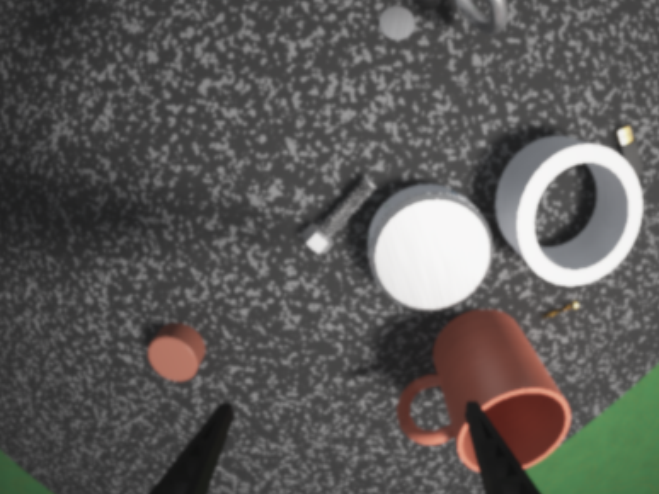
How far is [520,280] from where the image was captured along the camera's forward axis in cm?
33.1

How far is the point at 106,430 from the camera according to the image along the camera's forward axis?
413 mm

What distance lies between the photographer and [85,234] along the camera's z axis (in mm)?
336

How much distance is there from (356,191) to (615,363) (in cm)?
29.9

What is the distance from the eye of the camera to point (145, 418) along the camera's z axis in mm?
401

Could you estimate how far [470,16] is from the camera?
24.0 cm

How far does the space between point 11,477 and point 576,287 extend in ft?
7.08

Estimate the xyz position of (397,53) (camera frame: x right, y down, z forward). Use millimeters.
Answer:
(45, -130, 280)

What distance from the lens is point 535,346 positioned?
13.85 inches

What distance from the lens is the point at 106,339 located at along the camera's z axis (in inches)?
14.61

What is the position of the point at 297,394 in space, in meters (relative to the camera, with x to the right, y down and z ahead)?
(-0.029, 0.129, 0.378)

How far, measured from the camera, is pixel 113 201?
326mm
